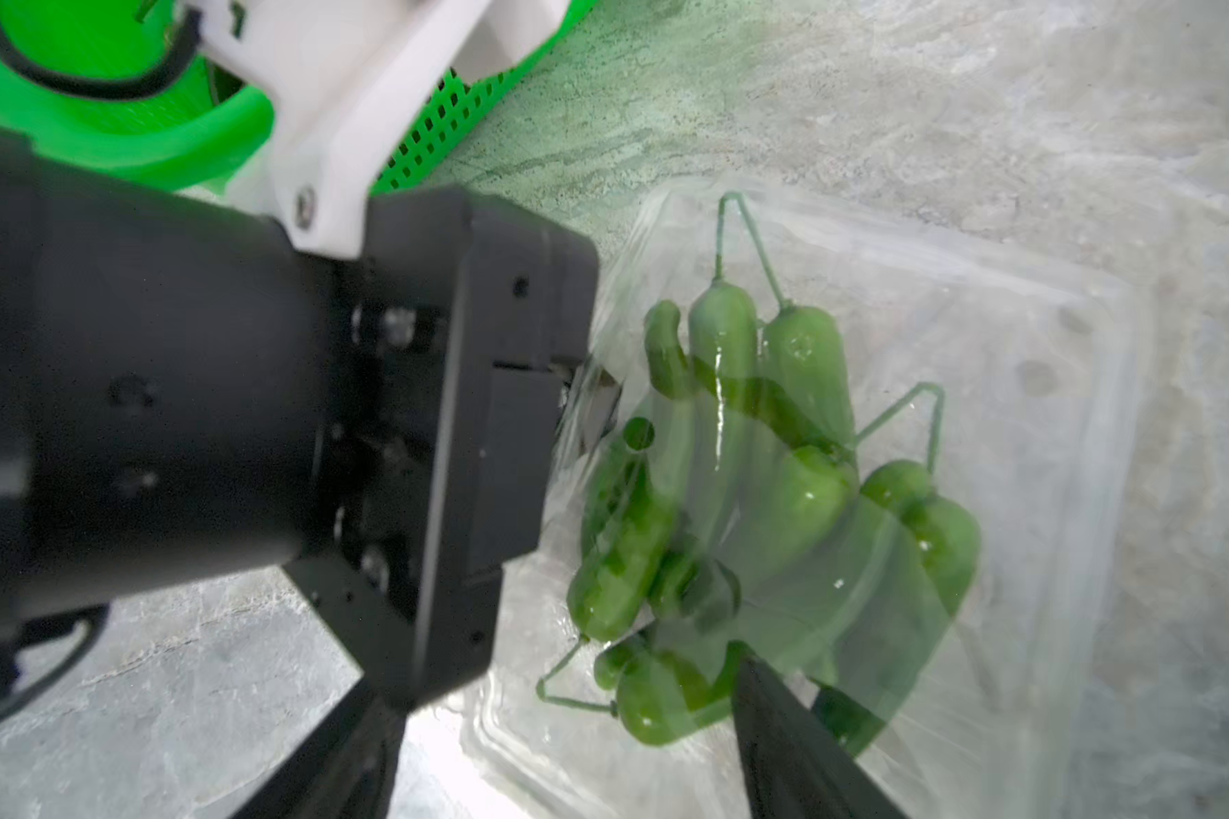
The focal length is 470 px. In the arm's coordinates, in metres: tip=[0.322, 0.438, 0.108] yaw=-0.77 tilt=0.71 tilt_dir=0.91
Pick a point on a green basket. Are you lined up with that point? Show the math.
Green basket: at (170, 142)
Where the gripper would land if lowered vertically: (593, 636)
Error right in the image ~ -0.113 m
Error up in the image ~ 0.123 m
Image right, in the arm's axes = (cos(yaw), sin(yaw)) = (cos(-0.77), sin(-0.77)) = (0.718, -0.696)
Image up, in the arm's axes = (-sin(yaw), cos(yaw)) = (0.696, 0.718)
Move = error right * image right + error up * image up = -0.113 * (0.718, -0.696) + 0.123 * (0.696, 0.718) = (0.004, 0.167) m
Goal = tip + move = (0.322, 0.438) + (0.004, 0.167) = (0.326, 0.605) m
Distance to move = sqrt(0.004**2 + 0.167**2) = 0.167 m
Lined up (within 0.02 m)? 0.167 >= 0.02, so no
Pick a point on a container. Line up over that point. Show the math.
Container: at (958, 312)
Where the gripper would land if lowered vertically: (593, 636)
Error right in the image ~ 0.147 m
Error up in the image ~ 0.112 m
Image right, in the arm's axes = (cos(yaw), sin(yaw)) = (cos(-0.77), sin(-0.77)) = (0.718, -0.696)
Image up, in the arm's axes = (-sin(yaw), cos(yaw)) = (0.696, 0.718)
Move = error right * image right + error up * image up = 0.147 * (0.718, -0.696) + 0.112 * (0.696, 0.718) = (0.183, -0.022) m
Goal = tip + move = (0.322, 0.438) + (0.183, -0.022) = (0.505, 0.416) m
Distance to move = sqrt(0.183**2 + (-0.022)**2) = 0.184 m
Already lined up (within 0.02 m)? 0.184 >= 0.02, so no
